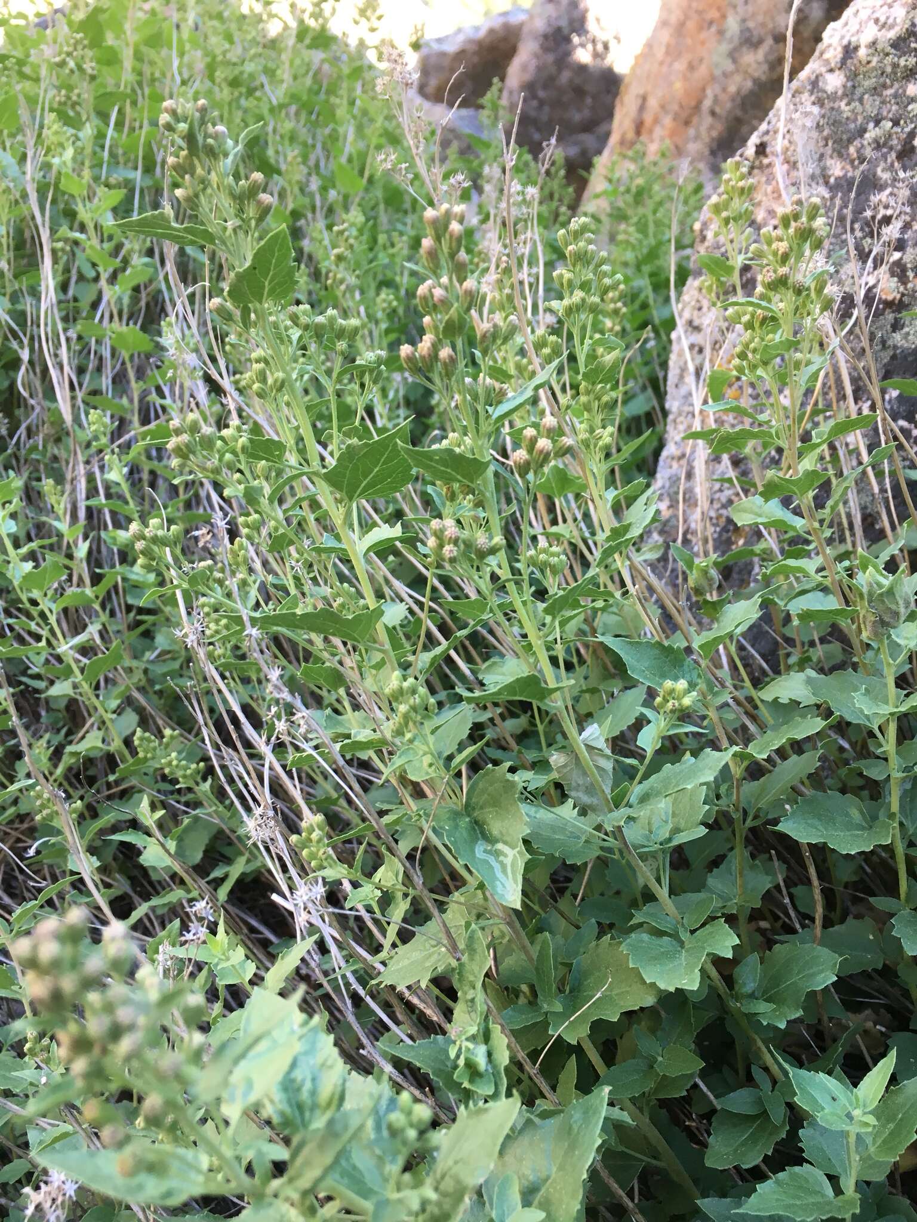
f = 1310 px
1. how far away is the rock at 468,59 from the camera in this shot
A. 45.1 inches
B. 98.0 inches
B.
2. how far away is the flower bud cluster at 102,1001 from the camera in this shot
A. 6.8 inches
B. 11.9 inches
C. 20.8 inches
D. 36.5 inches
B.
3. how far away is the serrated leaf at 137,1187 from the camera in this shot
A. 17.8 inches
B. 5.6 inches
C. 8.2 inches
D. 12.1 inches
D.
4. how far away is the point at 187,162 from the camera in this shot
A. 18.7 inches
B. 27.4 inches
A.
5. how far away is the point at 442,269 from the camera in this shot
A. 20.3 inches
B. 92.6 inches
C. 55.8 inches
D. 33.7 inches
A.
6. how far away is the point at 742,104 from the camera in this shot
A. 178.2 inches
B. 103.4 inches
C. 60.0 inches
C.
